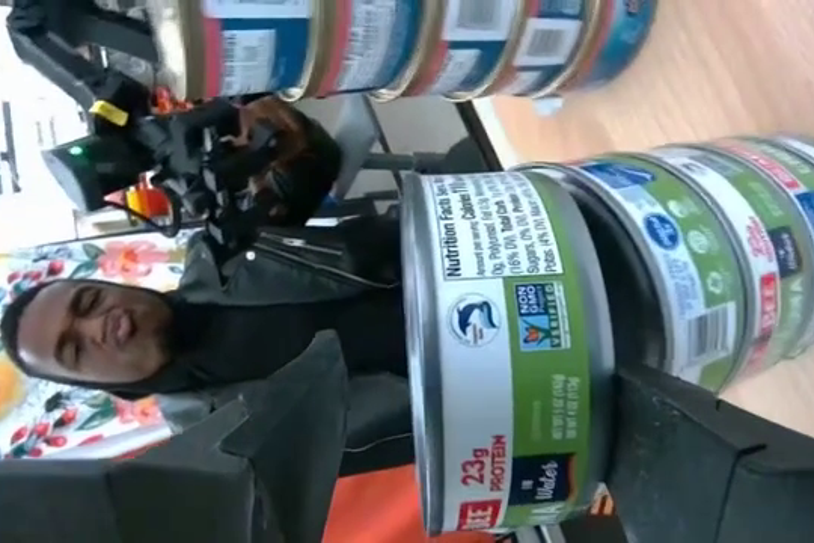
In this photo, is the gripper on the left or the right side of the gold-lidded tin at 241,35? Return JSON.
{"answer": "right"}

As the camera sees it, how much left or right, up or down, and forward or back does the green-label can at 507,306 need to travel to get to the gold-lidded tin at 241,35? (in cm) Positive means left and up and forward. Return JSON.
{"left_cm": 7.1, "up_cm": 8.1, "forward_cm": 6.3}

